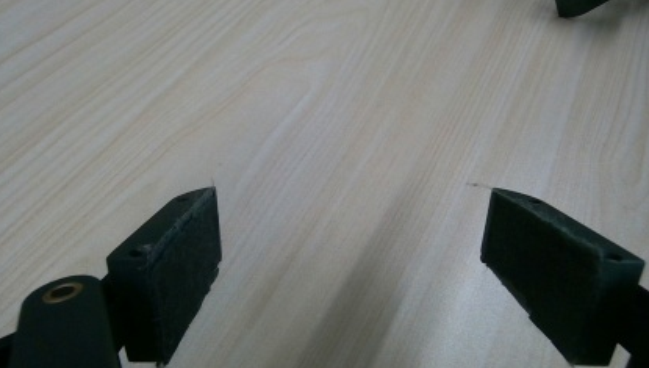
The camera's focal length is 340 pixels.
(1) How far does the camera sit from the surface at 276,58? I need it in centimeters.
Solution: 18.4
(2) How far do you reckon the surface at 410,334 is from the surface at 574,138? I need it in centimeters.
Solution: 13.3
(3) How far is the surface at 626,36 from where the picture was taken? I need it in centimeters.
Solution: 20.8
(4) What is the Euclidean distance between the surface at 186,14 and the surface at 276,58? I need it in centimeters.
Solution: 6.1
